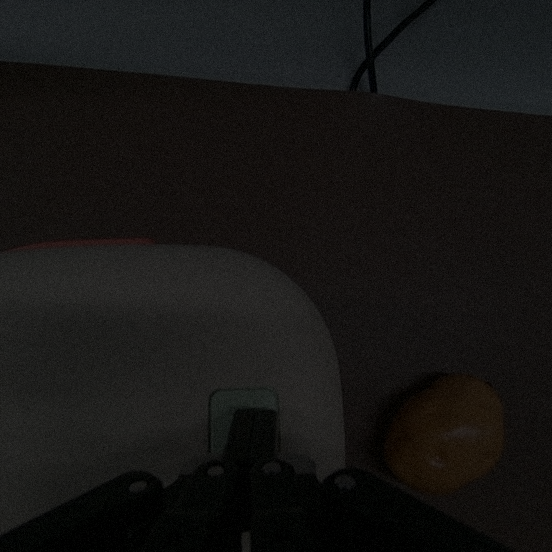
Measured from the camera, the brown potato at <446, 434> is 29.5 cm away.
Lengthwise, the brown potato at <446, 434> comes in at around 9.3 cm.
